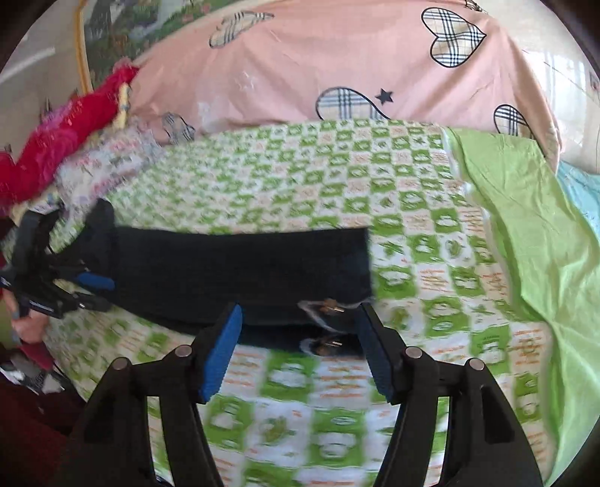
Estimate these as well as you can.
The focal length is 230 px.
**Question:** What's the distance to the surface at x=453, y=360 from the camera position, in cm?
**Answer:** 12.4 cm

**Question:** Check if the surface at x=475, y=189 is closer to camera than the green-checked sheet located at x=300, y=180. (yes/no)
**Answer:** yes

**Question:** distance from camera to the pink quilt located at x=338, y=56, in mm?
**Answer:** 409 mm

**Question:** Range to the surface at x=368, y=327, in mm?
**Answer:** 93 mm

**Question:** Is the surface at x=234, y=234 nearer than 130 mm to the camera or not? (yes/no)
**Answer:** no

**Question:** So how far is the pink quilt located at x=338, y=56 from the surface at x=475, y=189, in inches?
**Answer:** 17.1 in

